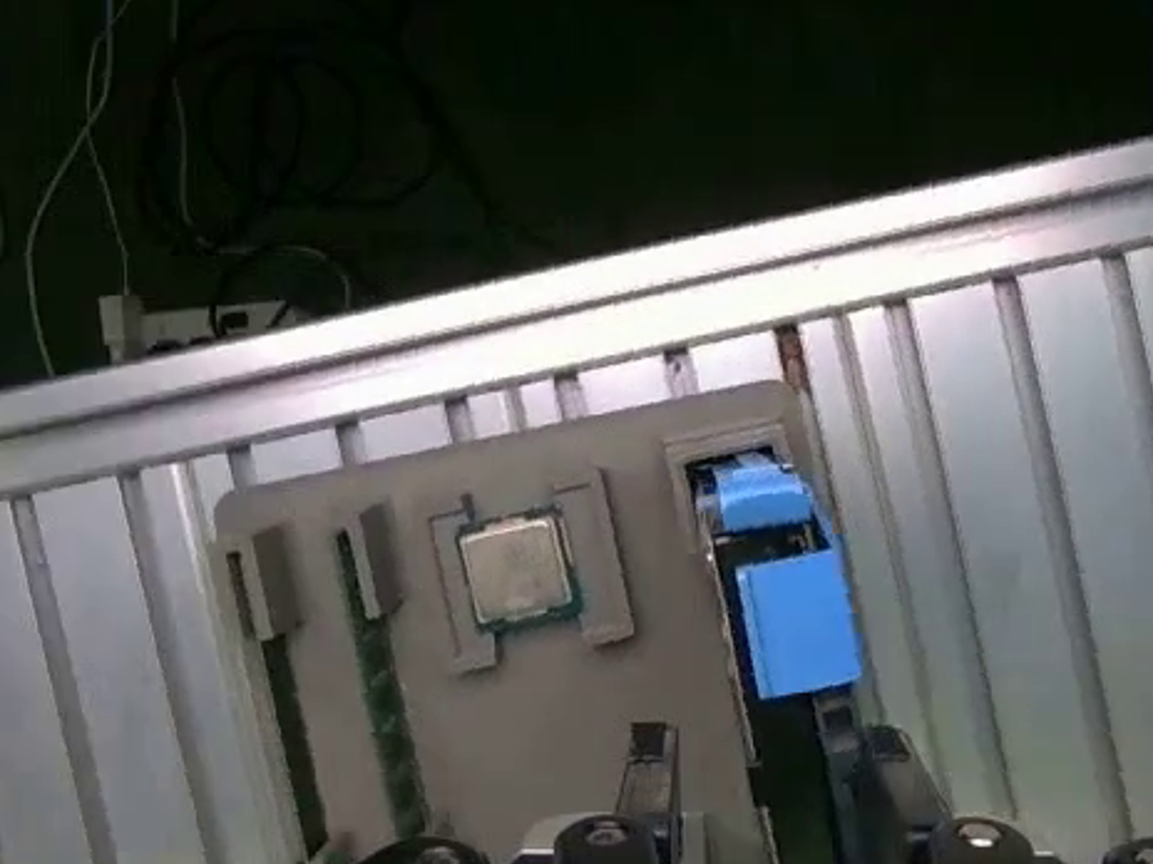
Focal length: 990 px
Measured across, the processor chip at pixel (x=518, y=562) comes to 3 centimeters.
